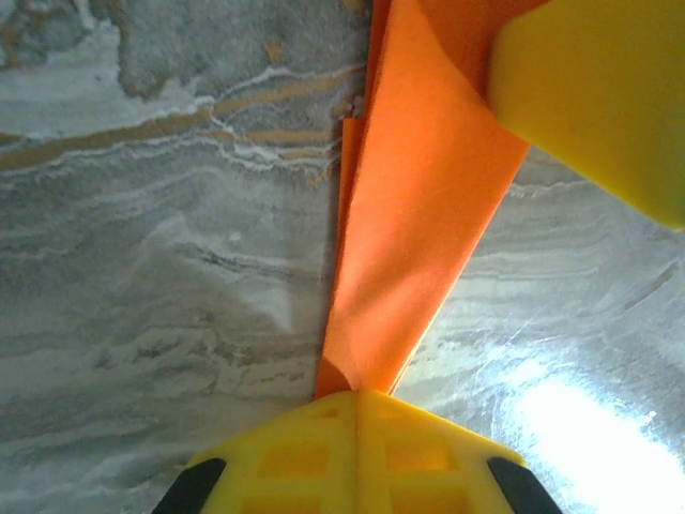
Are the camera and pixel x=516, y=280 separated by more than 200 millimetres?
no

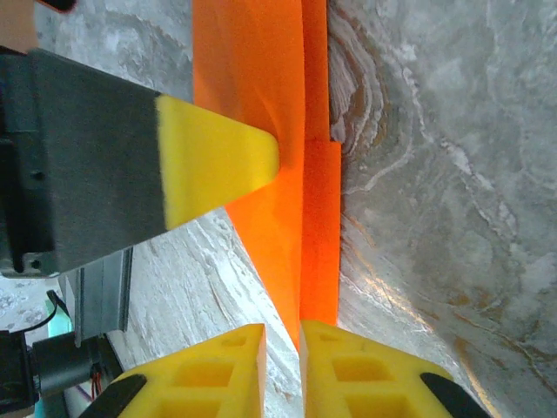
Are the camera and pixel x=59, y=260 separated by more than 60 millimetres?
yes

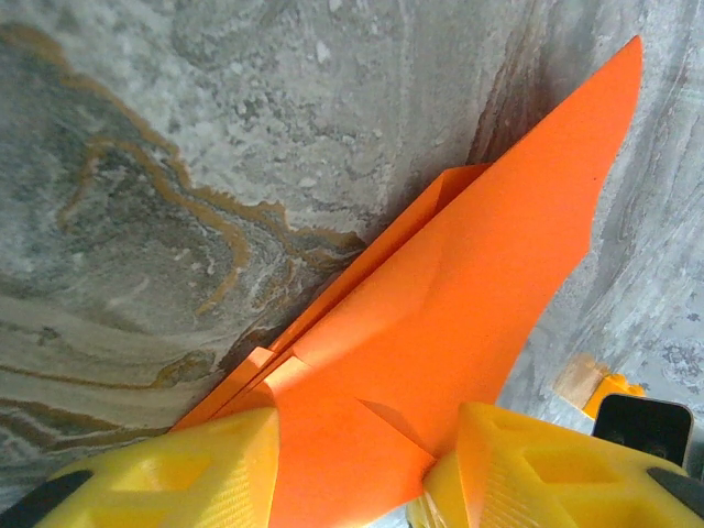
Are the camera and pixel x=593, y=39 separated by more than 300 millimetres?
no

